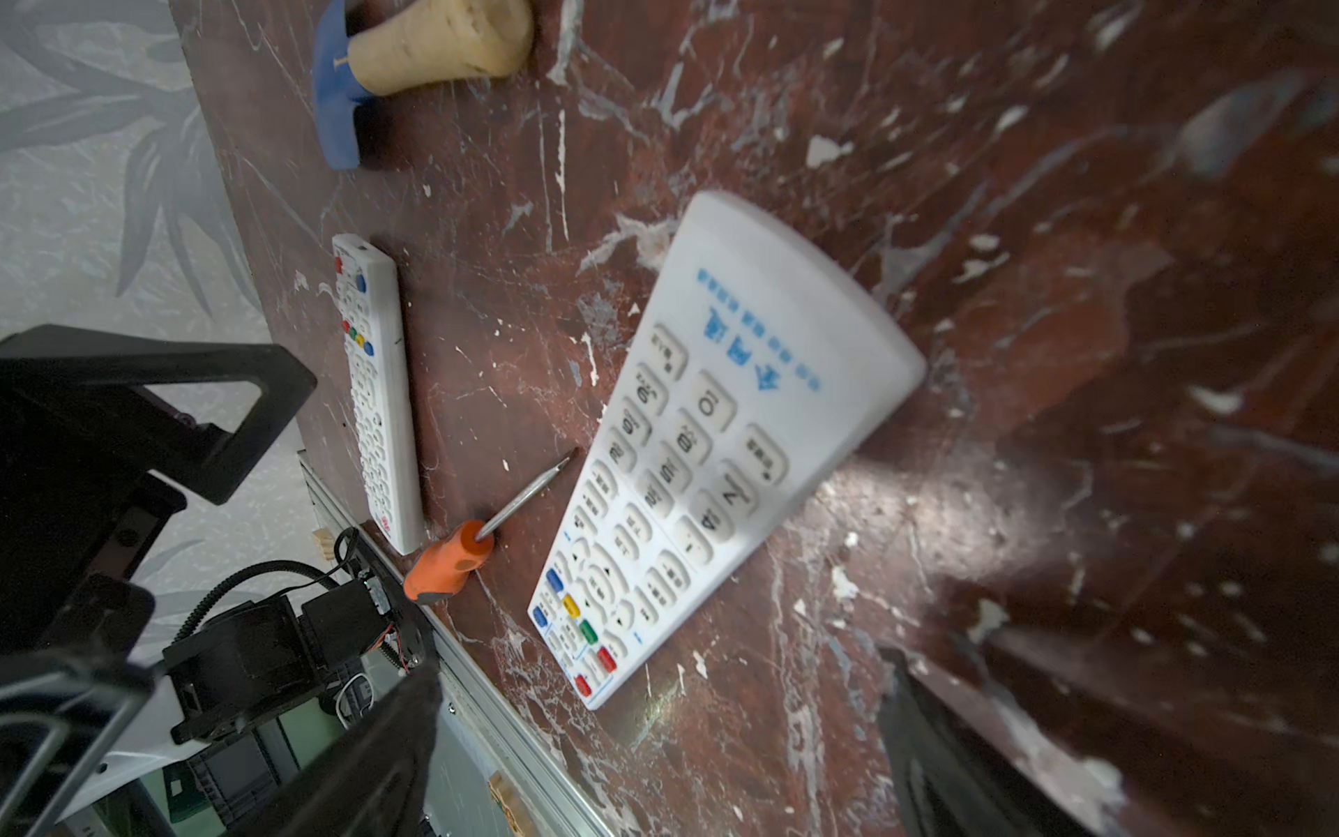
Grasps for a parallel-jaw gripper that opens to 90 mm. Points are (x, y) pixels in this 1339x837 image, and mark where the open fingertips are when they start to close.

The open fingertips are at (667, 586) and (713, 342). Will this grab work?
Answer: No

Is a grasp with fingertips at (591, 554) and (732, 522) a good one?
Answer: No

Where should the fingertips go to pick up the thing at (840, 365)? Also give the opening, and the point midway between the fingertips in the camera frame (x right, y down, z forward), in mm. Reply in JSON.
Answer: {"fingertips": [[589, 439], [726, 643]], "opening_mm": 72, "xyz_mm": [0, 33, 147]}

